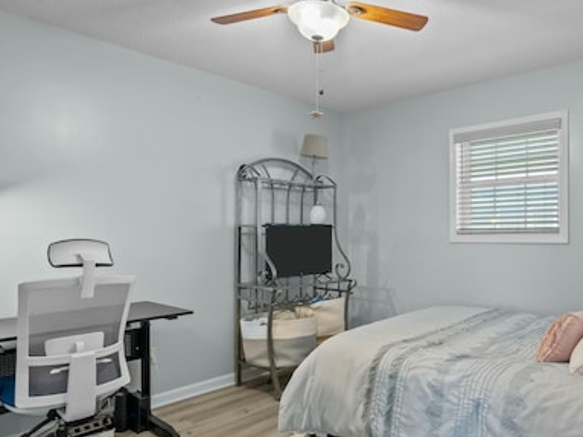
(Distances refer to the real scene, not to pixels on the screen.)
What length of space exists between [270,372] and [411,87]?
262 centimetres

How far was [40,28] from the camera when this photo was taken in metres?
3.20

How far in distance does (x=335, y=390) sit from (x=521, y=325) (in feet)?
4.45

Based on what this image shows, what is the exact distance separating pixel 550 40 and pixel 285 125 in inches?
88.3

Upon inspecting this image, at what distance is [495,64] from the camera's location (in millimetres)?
3382

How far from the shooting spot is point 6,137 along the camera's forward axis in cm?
305

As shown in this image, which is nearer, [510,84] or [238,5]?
[238,5]

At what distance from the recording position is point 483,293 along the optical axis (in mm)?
3644

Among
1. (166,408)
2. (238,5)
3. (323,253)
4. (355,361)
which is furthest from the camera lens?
(323,253)

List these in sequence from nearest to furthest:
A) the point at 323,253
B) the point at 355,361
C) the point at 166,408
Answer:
the point at 355,361
the point at 166,408
the point at 323,253

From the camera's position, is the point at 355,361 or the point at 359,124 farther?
the point at 359,124

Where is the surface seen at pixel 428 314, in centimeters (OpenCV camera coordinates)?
(96, 67, 320)

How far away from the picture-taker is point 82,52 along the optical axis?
336 cm

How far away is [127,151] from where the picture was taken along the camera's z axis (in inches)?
138

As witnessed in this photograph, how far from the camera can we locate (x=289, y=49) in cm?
332

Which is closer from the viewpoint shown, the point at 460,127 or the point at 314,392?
the point at 314,392

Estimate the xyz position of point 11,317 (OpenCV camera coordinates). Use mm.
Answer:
(-1574, 581, 2991)

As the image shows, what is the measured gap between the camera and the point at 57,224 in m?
3.19

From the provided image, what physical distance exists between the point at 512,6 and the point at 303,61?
148 centimetres

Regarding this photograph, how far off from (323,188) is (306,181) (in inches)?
6.6

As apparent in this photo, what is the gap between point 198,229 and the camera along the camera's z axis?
3.81 m

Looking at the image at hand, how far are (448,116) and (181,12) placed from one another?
223 cm

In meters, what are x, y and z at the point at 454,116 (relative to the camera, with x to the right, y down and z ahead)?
(1.38, -0.86, 3.94)
